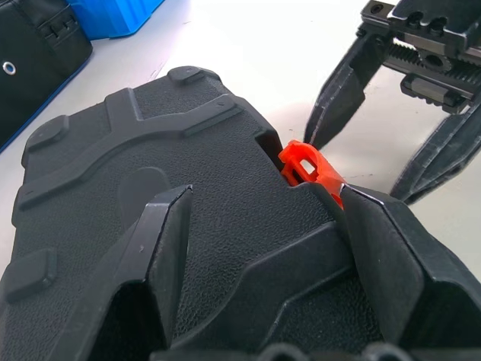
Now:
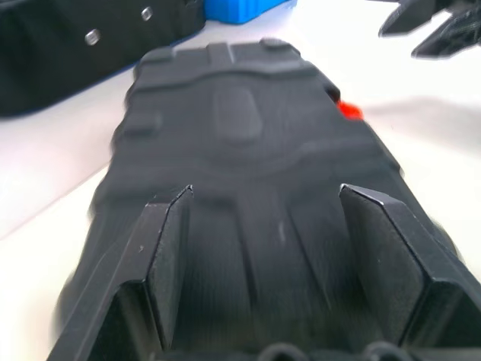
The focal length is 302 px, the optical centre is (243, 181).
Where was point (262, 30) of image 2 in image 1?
[159, 33]
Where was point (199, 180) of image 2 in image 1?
out of view
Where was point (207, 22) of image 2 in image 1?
[93, 44]
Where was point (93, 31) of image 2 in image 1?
out of view
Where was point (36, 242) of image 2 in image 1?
out of view
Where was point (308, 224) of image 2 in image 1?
out of view
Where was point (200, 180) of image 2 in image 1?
out of view
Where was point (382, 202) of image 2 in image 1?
on the gripper
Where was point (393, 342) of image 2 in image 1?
on the gripper
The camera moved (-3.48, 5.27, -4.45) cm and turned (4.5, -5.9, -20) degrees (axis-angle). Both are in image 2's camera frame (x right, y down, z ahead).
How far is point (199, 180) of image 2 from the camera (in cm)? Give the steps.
Match in image 1: out of view, so can't triangulate
Estimated depth ≈ 12.7 cm
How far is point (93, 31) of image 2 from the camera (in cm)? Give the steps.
Match in image 1: out of view, so can't triangulate
Estimated depth ≈ 33.0 cm
